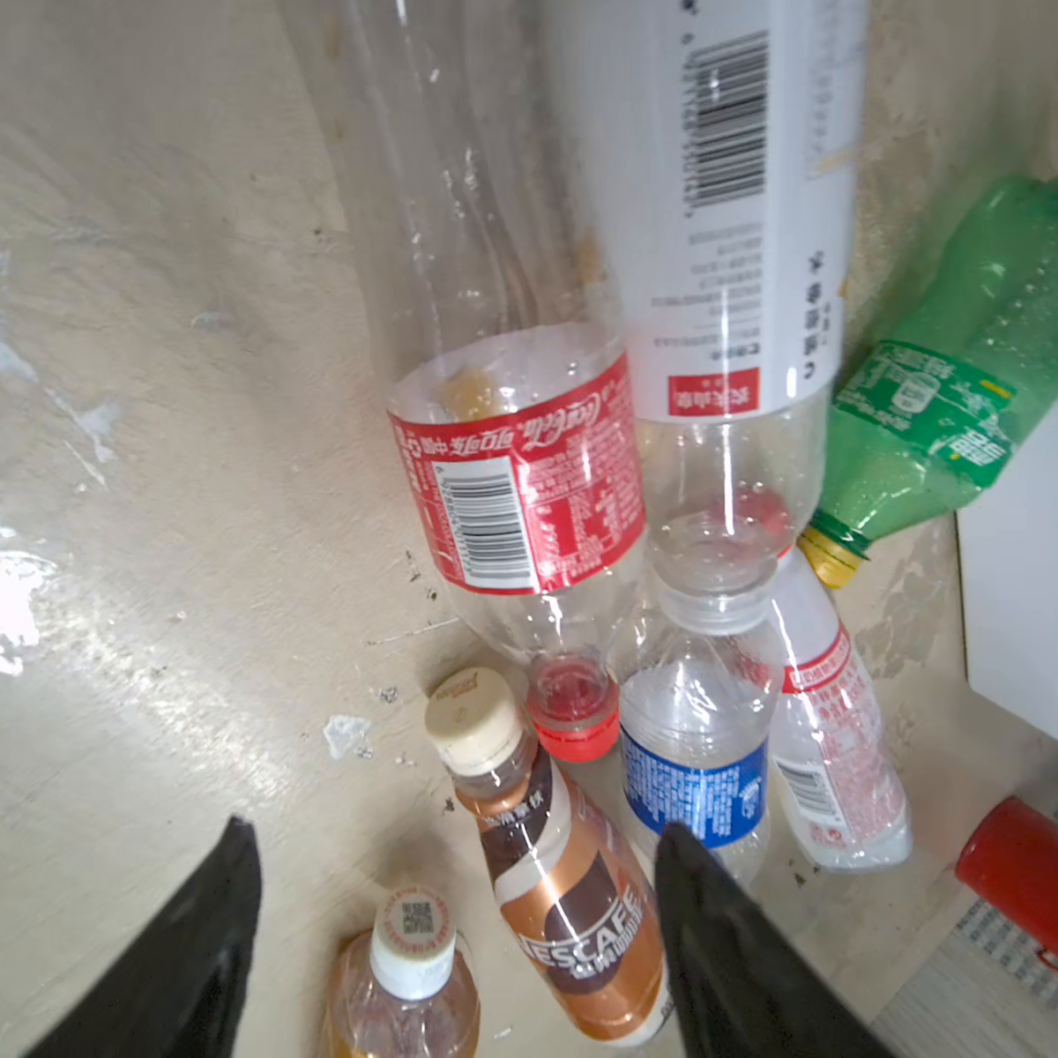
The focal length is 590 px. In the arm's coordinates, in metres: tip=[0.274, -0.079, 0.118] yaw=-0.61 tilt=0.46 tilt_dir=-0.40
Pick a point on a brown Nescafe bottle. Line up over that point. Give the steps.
Brown Nescafe bottle: pixel (574, 894)
Spot straight below the gripper: (298, 570)
Offset right in the picture ≈ 0.074 m
Offset up in the picture ≈ -0.112 m
Picture right, in the arm's axes = (cos(yaw), sin(yaw)) = (cos(-0.61), sin(-0.61)) = (0.820, -0.573)
Picture up, in the arm's axes = (-sin(yaw), cos(yaw)) = (0.573, 0.820)
Move = offset right × picture right + offset up × picture up = 0.074 × (0.820, -0.573) + (-0.112) × (0.573, 0.820) = (-0.003, -0.134) m
Goal = tip + move = (0.274, -0.079) + (-0.003, -0.134) = (0.271, -0.213) m
Distance to move = √((-0.003)² + (-0.134)²) = 0.134 m
Already lined up (within 0.02 m)? 0.134 ≥ 0.02, so no
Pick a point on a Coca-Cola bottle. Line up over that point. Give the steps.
Coca-Cola bottle: pixel (503, 368)
Spot straight below the gripper: (298, 570)
Offset right in the picture ≈ 0.035 m
Offset up in the picture ≈ 0.062 m
Picture right, in the arm's axes = (cos(yaw), sin(yaw)) = (cos(-0.61), sin(-0.61)) = (0.820, -0.573)
Picture up, in the arm's axes = (-sin(yaw), cos(yaw)) = (0.573, 0.820)
Move = offset right × picture right + offset up × picture up = 0.035 × (0.820, -0.573) + 0.062 × (0.573, 0.820) = (0.064, 0.031) m
Goal = tip + move = (0.274, -0.079) + (0.064, 0.031) = (0.338, -0.048) m
Distance to move = √(0.064² + 0.031²) = 0.071 m
Already lined up (within 0.02 m)? 0.071 ≥ 0.02, so no
